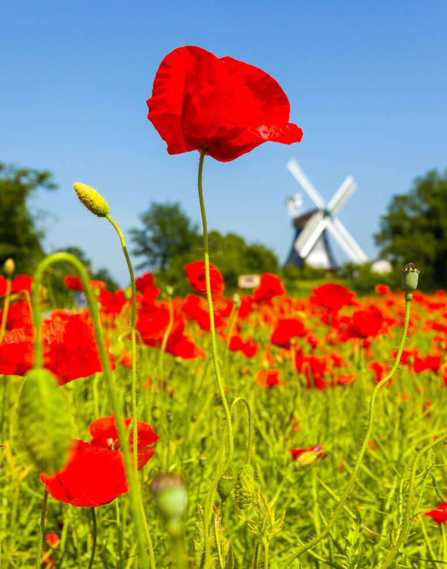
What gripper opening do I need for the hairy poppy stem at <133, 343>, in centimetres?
0.2 centimetres
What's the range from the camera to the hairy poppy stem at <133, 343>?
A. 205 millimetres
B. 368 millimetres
B
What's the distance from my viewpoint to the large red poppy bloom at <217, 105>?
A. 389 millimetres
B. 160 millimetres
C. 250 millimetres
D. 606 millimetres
A
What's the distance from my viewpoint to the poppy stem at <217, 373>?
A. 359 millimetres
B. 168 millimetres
A
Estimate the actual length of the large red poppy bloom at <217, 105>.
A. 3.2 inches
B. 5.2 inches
A
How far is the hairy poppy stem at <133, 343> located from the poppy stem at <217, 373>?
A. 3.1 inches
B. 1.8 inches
B
